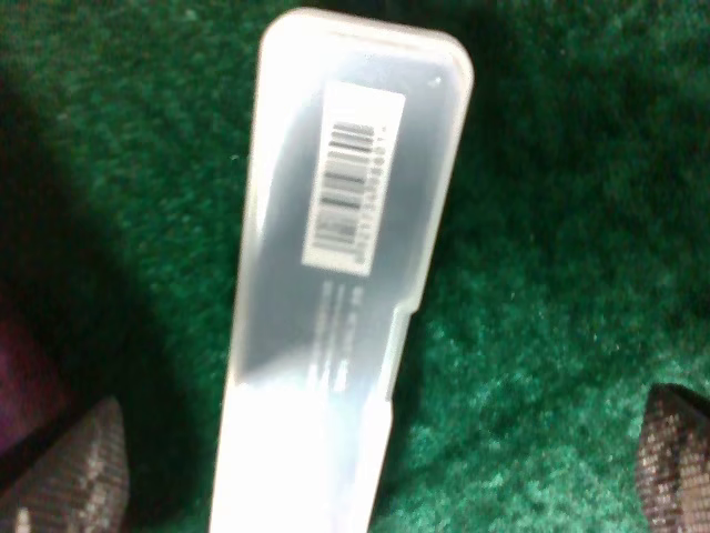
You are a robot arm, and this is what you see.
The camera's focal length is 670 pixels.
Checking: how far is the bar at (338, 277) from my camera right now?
0.127 m
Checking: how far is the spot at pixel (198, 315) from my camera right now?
0.150 m
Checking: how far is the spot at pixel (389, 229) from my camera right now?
0.122 m
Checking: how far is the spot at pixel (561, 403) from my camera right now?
0.154 m
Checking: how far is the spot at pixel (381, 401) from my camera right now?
0.140 m
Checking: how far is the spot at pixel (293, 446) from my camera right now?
0.144 m
